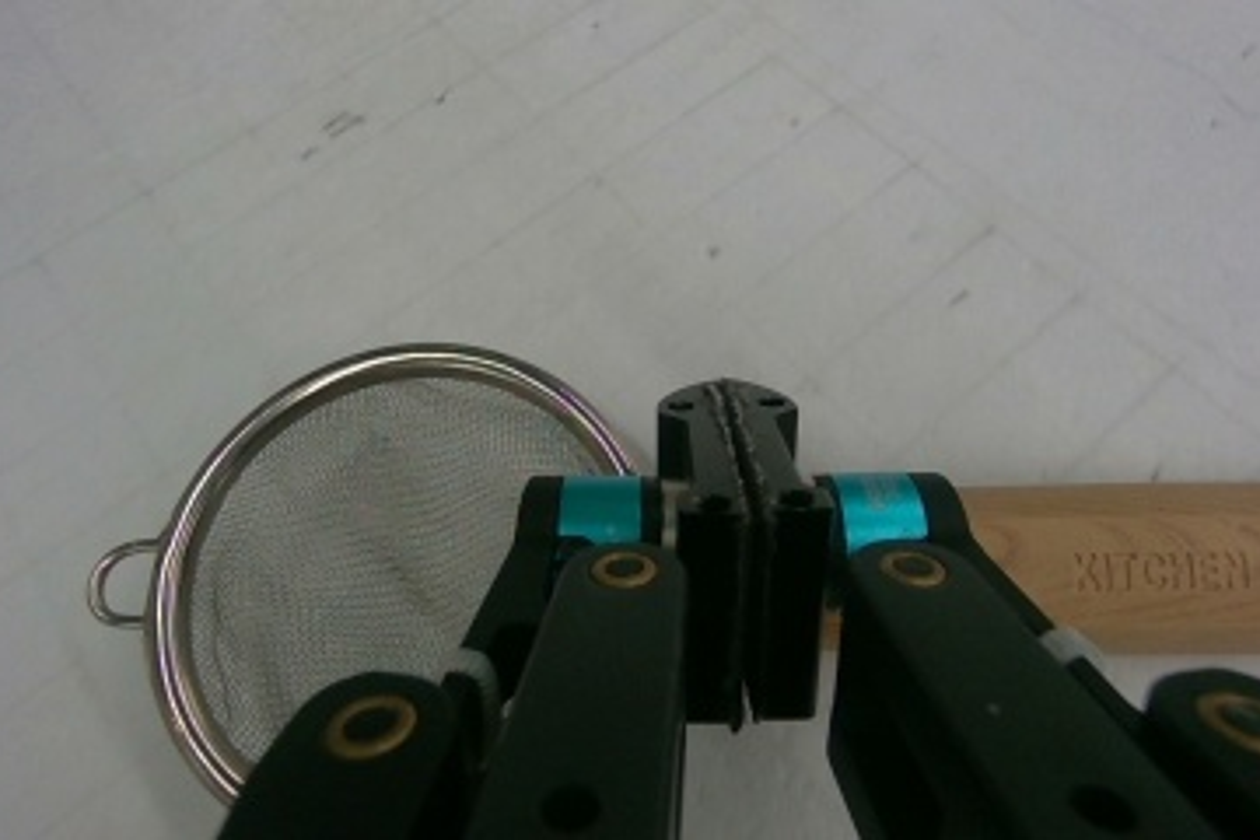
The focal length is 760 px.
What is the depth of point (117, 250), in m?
0.149
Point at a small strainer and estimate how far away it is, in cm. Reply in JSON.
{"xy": [334, 544], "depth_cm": 12.3}
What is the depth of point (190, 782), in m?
0.110
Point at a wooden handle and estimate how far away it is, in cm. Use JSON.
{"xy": [1174, 568], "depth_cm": 9.6}
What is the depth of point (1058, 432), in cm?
12.5
